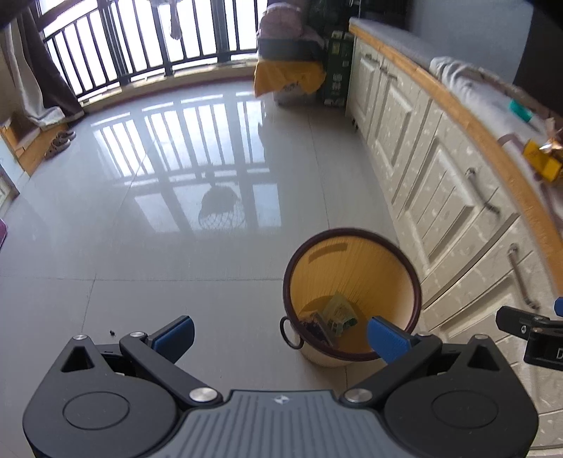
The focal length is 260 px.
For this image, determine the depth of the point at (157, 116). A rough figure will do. about 132 cm
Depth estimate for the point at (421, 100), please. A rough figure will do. about 50 cm
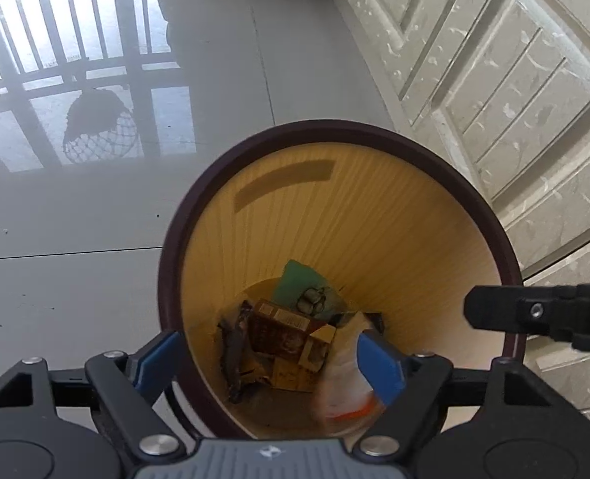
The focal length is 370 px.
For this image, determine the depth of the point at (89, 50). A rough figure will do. about 63 cm
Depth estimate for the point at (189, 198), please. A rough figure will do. about 22 cm
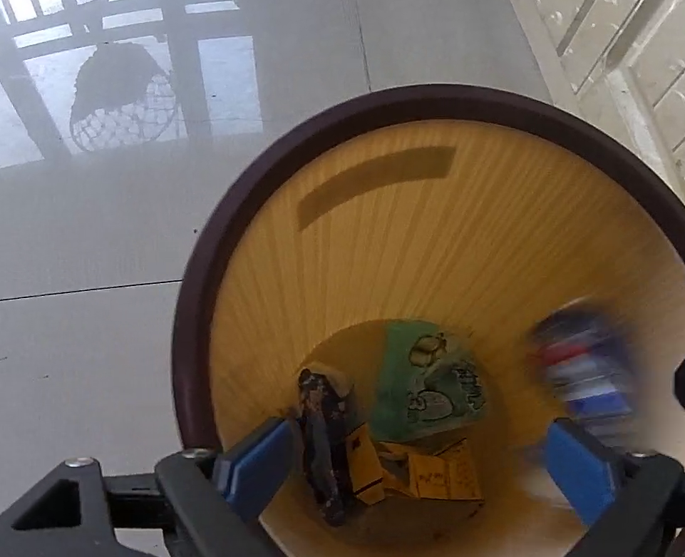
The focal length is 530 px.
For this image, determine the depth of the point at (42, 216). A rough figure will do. about 48 cm
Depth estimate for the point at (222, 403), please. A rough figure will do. about 19 cm
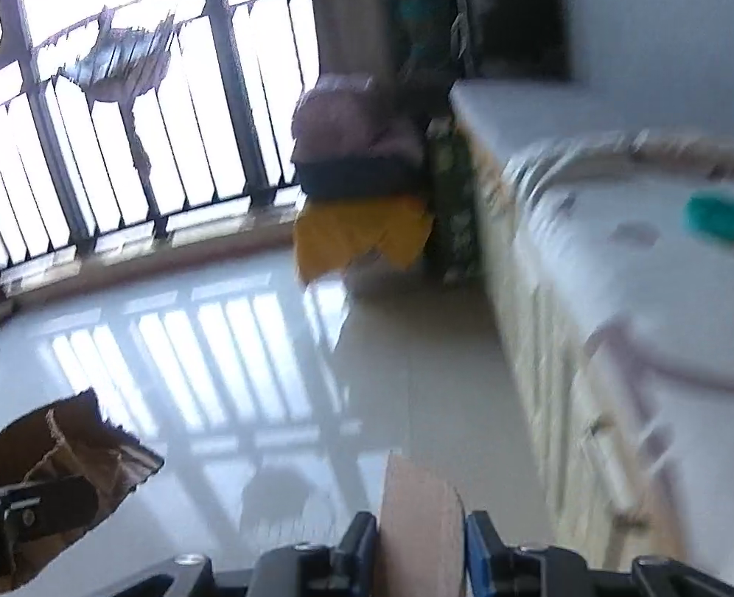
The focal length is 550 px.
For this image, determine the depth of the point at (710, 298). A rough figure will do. about 24 cm
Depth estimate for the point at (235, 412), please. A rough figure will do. about 118 cm
